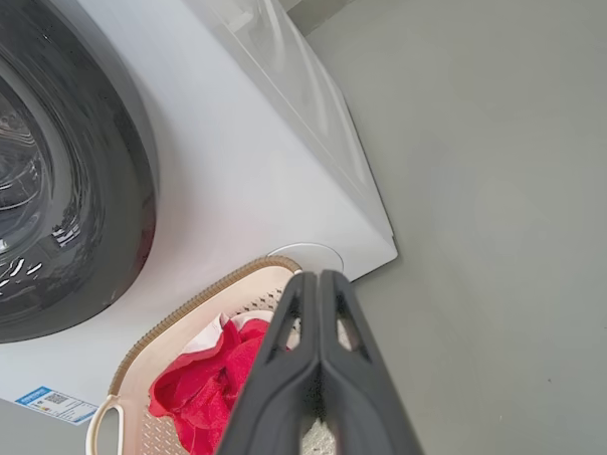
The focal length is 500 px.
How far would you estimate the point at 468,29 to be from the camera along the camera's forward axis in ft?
2.718

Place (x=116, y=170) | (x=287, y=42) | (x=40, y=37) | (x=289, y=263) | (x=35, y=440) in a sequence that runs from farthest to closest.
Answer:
(x=35, y=440) > (x=287, y=42) > (x=289, y=263) > (x=116, y=170) > (x=40, y=37)

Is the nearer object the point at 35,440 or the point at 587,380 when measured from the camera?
the point at 587,380

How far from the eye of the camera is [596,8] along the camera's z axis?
677 mm

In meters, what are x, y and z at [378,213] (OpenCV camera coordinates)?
(0.090, -0.018, 0.606)

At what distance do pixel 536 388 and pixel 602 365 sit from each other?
5.8cm

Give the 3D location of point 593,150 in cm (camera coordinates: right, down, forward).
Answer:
(32.0, -8.6, 55.1)

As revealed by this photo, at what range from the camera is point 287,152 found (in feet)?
1.557

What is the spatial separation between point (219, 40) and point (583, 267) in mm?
396

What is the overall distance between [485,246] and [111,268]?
40.3 cm

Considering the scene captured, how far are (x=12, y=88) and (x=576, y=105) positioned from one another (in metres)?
0.592

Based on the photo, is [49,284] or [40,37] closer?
[40,37]

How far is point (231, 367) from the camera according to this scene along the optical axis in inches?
19.69

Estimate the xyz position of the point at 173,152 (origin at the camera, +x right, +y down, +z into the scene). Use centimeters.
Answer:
(-12.0, -7.0, 46.0)

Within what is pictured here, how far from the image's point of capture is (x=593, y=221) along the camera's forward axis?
503 mm

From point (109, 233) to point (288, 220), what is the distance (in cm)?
18.0

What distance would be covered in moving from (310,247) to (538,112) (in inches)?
13.35

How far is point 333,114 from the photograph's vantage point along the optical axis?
2.317ft

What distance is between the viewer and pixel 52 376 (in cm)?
68.1

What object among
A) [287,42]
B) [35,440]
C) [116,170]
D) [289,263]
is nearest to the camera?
[116,170]

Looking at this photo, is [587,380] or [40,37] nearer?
[40,37]

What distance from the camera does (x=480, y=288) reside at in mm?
535

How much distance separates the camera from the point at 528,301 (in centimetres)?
49.6
